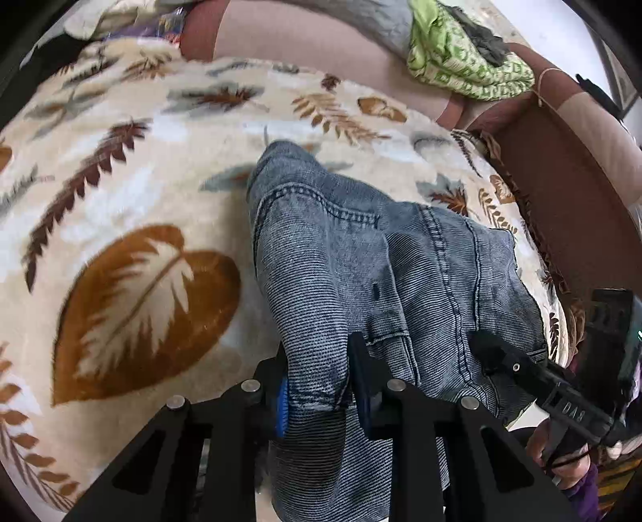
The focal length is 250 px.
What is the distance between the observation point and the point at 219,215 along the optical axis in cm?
18.2

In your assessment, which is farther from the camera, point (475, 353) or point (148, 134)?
point (148, 134)

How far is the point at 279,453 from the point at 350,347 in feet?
0.188

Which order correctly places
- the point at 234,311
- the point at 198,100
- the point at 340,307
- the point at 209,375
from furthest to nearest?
the point at 198,100 → the point at 234,311 → the point at 209,375 → the point at 340,307

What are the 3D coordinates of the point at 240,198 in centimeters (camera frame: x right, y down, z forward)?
(-6.8, -6.7, 19.7)

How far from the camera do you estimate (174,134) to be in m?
0.201

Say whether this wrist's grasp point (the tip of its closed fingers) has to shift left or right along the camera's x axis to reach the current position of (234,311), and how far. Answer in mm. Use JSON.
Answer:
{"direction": "left", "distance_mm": 56}

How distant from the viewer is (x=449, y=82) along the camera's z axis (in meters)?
0.405

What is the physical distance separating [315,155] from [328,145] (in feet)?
0.119

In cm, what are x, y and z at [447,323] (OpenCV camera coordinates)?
(8.7, 3.3, 15.0)

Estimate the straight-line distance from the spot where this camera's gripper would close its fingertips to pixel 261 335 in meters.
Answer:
0.044

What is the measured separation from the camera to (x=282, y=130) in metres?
0.264

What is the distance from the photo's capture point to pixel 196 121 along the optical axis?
0.721 ft

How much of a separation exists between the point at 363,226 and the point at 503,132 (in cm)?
87.9

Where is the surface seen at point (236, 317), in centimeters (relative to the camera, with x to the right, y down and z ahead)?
(-5.4, 2.7, 15.2)

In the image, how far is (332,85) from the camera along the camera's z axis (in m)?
0.407

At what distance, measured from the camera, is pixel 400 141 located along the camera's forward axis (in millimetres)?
365

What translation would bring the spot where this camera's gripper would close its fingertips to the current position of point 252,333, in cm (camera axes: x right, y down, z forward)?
(-4.3, 0.2, 2.1)

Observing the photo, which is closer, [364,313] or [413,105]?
[364,313]

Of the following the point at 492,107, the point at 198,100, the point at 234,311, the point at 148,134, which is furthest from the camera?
the point at 492,107

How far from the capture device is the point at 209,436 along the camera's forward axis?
6.2cm

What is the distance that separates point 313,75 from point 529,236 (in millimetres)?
660

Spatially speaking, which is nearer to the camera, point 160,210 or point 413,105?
point 160,210

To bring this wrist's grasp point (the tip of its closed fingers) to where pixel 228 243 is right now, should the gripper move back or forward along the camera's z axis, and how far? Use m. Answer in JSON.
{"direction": "forward", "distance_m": 0.044}

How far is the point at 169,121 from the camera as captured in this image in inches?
8.13

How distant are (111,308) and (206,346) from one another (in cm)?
7.2

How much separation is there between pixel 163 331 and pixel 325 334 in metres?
0.103
